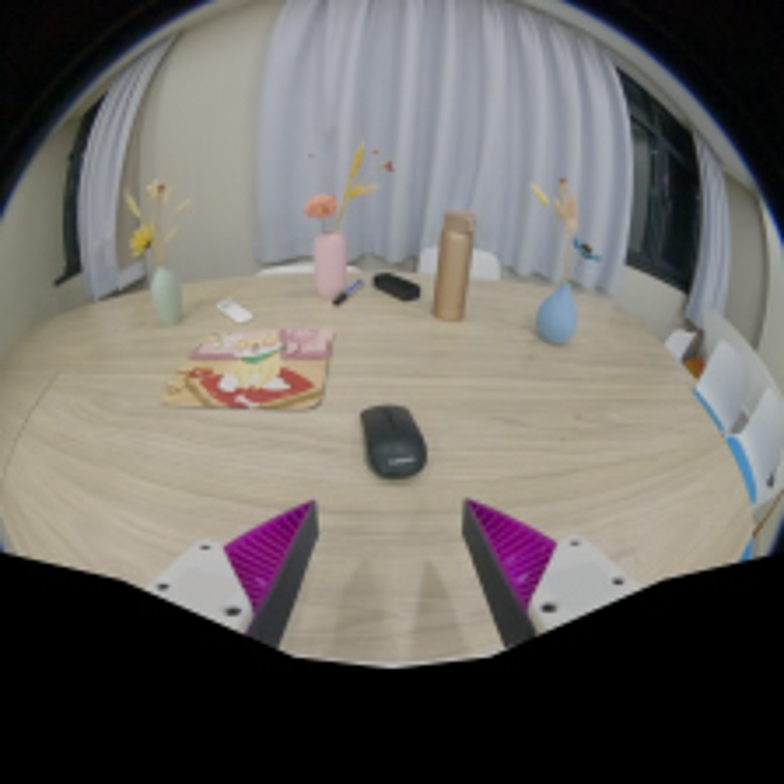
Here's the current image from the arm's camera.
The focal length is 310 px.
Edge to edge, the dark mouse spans 5 cm.
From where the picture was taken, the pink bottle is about 57 cm away.
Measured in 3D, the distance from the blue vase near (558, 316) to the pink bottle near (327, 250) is 47 cm.
